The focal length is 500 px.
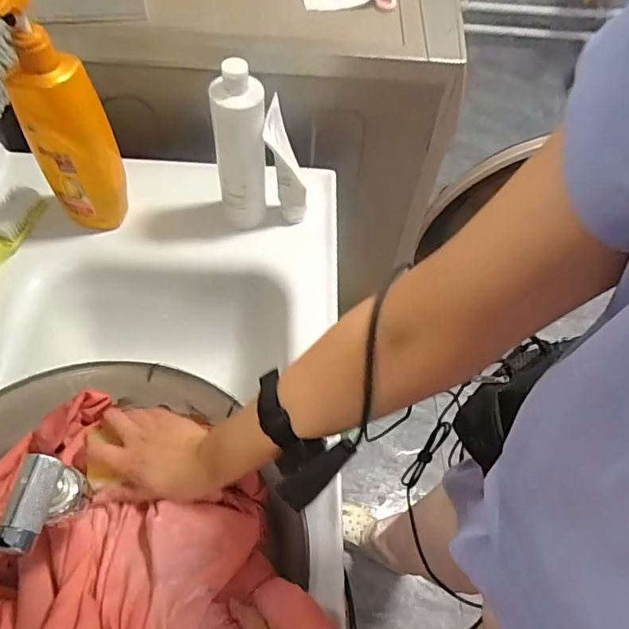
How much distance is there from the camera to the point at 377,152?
91.7 centimetres

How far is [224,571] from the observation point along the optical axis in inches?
16.81

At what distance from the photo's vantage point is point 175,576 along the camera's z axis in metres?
0.410

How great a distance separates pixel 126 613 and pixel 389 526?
883 millimetres

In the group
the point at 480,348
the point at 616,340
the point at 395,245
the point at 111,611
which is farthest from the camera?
the point at 395,245

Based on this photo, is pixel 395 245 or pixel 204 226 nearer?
pixel 204 226

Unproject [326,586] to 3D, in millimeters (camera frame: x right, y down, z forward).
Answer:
(12, 259, 437)

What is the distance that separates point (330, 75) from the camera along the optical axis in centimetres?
76.3

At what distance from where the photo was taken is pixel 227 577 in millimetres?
424

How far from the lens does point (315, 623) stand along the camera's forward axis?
0.383 metres

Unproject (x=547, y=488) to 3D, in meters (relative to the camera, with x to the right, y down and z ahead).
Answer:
(0.133, 0.101, 0.277)

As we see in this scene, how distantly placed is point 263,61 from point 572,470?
0.670 meters

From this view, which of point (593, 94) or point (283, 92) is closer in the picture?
point (593, 94)

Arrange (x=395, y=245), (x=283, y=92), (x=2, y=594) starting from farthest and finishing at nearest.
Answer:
(x=395, y=245)
(x=283, y=92)
(x=2, y=594)

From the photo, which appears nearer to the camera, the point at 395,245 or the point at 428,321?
the point at 428,321

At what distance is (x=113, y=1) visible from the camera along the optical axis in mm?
720

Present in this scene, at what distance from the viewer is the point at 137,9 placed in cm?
73.2

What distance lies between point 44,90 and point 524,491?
57.1 centimetres

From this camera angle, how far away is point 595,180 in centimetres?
23.9

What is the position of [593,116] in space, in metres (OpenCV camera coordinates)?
(0.118, -0.080, 0.236)

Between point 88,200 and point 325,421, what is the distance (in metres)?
0.442

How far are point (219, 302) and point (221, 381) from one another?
0.126 metres

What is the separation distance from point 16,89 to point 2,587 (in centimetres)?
48.8
